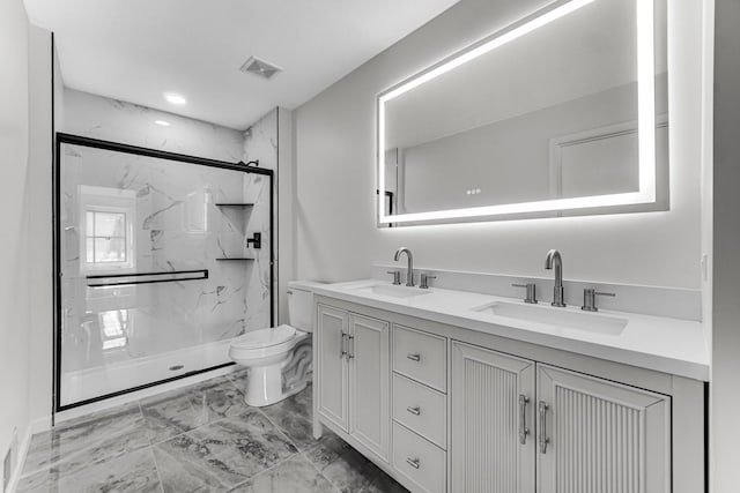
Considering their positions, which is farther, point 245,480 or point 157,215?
point 157,215

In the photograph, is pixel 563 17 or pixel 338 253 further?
pixel 338 253

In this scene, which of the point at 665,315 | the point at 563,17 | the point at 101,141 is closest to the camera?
the point at 665,315

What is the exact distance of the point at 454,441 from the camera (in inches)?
45.1

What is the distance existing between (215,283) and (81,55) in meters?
2.04

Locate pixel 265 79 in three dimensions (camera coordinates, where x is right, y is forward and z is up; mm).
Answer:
(-821, 2533, 1316)

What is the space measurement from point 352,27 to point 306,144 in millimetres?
1140

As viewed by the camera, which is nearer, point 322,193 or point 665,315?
point 665,315

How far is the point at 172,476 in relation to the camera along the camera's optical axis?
155 cm

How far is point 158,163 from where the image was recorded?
2.89m

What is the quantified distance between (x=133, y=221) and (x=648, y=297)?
351 centimetres

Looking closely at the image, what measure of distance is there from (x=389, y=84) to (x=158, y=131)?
2339mm

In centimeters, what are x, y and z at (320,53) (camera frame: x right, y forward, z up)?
(-34, 221, 132)

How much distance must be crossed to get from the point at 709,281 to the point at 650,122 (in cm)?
71

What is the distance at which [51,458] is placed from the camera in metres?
1.69

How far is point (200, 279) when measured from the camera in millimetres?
3201

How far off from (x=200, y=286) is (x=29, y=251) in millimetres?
1403

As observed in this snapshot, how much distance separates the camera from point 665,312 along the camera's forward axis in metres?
1.09

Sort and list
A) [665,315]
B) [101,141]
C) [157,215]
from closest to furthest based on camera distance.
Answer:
[665,315] < [101,141] < [157,215]

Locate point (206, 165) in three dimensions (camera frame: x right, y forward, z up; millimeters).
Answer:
(-1417, 2795, 701)

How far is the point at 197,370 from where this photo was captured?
2678mm

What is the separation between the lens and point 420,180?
198 centimetres

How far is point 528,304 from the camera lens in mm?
1354
